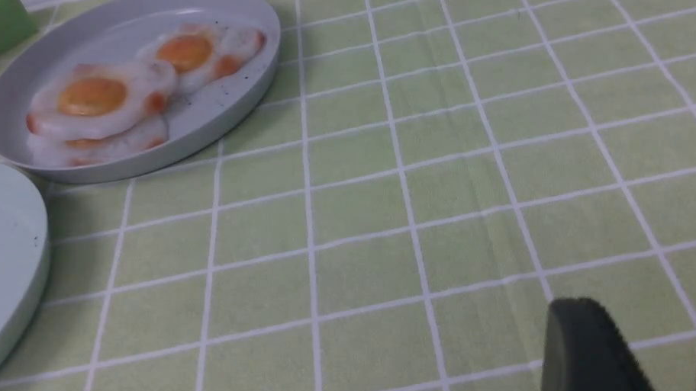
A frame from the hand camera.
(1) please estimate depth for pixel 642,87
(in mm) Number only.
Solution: 345
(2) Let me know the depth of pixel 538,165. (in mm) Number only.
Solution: 324
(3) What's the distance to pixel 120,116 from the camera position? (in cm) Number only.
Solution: 40
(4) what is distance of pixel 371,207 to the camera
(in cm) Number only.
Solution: 33
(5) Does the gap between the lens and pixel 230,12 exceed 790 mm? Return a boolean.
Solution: False
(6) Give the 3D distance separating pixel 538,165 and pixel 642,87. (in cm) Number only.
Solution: 7
